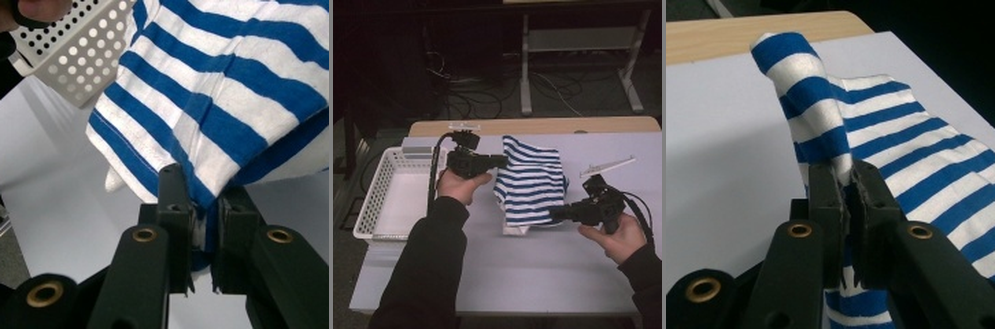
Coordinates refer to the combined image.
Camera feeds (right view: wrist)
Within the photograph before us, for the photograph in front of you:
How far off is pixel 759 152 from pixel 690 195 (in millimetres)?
78

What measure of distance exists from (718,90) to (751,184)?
0.387ft

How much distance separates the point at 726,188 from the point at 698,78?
0.438 feet

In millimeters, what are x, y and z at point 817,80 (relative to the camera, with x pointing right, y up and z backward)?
(-5, 33, -116)

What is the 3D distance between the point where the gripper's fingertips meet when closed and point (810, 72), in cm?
4.5

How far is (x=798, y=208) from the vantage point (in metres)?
0.089

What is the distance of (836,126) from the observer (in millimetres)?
113

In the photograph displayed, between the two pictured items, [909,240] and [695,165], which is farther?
[695,165]

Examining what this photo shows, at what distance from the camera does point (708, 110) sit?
11.33 inches

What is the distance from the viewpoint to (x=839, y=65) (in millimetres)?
432

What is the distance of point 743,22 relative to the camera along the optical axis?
43.0cm

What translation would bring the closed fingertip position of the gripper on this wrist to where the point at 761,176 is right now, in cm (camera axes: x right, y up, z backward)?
(-6.7, -0.3, -15.7)

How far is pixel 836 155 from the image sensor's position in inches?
4.48

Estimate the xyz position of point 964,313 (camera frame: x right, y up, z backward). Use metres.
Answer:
(0.022, -0.024, -0.049)

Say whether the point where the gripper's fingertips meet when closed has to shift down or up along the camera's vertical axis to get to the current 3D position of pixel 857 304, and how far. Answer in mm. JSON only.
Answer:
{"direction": "down", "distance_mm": 36}

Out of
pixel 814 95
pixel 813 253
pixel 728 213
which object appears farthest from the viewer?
pixel 728 213

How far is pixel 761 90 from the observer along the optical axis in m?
0.335

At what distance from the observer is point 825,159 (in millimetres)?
119

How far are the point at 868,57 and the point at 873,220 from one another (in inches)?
17.53

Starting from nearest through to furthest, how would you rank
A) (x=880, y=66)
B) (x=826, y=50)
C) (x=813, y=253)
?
(x=813, y=253) → (x=826, y=50) → (x=880, y=66)

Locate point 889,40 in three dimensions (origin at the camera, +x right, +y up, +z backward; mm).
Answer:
(109, 228, -551)

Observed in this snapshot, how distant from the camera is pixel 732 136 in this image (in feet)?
0.925

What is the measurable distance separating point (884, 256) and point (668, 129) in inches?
9.62

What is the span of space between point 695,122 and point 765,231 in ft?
0.404

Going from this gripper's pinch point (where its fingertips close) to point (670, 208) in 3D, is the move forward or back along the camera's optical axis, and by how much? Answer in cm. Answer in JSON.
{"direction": "forward", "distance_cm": 10.6}

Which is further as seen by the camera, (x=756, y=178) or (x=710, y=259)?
(x=756, y=178)

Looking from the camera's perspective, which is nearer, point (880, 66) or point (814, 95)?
point (814, 95)
